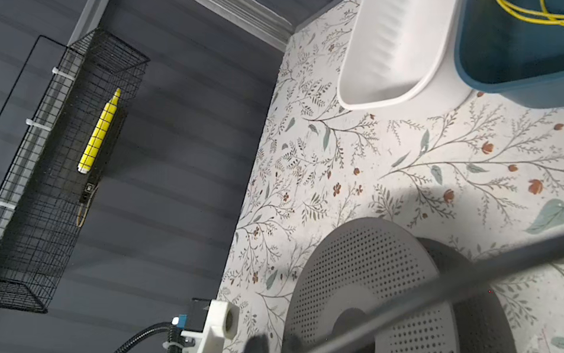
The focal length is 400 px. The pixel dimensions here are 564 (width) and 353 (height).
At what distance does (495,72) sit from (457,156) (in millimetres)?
80

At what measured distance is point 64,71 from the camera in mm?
661

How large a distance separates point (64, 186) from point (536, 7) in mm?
695

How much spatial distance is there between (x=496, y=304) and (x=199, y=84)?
64.6 cm

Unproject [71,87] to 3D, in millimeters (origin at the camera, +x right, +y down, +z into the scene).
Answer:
(-359, -145, 662)

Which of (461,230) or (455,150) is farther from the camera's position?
(455,150)

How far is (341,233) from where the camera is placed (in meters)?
0.389

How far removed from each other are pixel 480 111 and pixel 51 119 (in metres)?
0.631

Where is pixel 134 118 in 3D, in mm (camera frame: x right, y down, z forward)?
(-277, -104, 733)

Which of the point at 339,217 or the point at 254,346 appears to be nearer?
the point at 254,346

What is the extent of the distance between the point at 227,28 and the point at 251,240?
0.429m

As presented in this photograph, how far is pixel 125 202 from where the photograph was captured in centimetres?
72.4

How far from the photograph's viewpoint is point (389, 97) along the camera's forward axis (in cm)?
47.9

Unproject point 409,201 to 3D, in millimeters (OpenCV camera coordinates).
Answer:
(131, 22, 420)

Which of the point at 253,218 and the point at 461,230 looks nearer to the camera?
the point at 461,230

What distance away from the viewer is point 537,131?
32.3cm

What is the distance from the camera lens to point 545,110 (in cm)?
32.1

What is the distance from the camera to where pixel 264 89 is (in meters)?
0.874

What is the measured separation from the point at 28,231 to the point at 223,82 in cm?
42.9

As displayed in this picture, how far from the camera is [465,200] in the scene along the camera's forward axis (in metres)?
0.362

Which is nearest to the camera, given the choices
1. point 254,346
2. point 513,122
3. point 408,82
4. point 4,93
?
point 254,346

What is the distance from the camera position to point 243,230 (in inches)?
28.79

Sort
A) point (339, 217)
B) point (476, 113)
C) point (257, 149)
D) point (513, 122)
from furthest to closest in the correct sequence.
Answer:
point (257, 149), point (339, 217), point (476, 113), point (513, 122)
